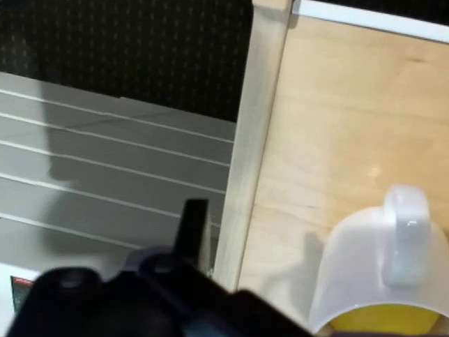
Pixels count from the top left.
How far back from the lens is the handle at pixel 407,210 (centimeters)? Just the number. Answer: 26.7
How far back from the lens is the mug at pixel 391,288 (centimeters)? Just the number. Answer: 26.0
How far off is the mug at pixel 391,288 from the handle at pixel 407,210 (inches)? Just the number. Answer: 1.6
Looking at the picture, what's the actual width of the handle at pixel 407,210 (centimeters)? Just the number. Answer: 2.0
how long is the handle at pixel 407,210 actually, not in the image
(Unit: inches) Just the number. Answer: 2.1
